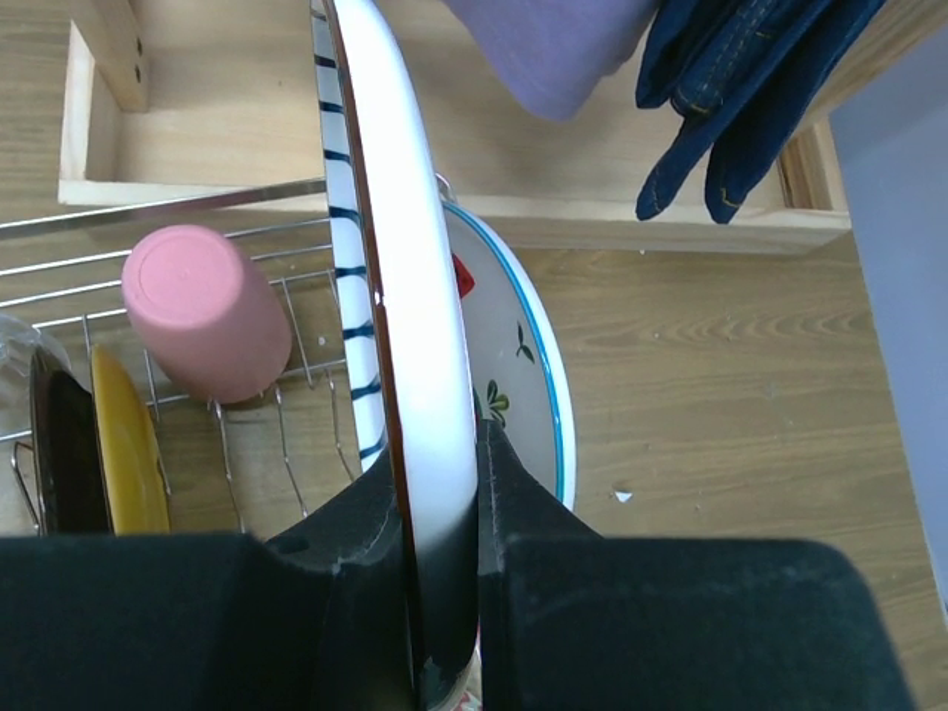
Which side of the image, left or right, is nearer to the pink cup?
left
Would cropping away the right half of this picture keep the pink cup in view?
yes
